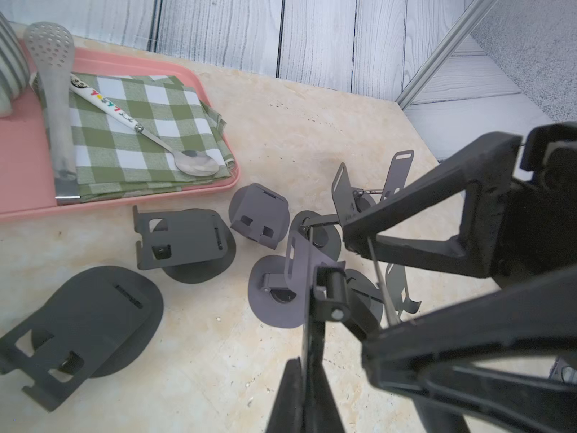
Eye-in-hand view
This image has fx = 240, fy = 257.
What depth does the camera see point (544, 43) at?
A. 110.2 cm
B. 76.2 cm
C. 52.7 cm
C
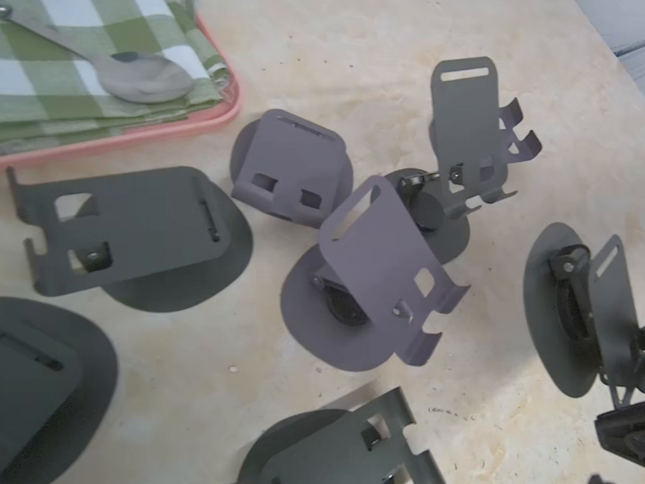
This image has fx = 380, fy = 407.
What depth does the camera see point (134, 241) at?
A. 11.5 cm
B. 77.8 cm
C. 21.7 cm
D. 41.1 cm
C
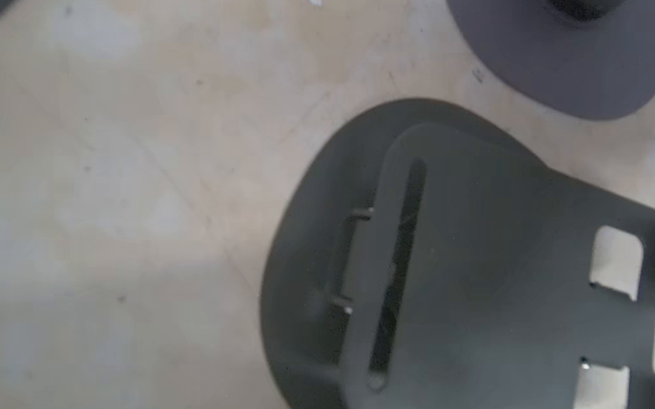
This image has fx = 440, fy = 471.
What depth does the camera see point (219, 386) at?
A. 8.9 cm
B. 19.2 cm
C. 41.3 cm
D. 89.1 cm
A
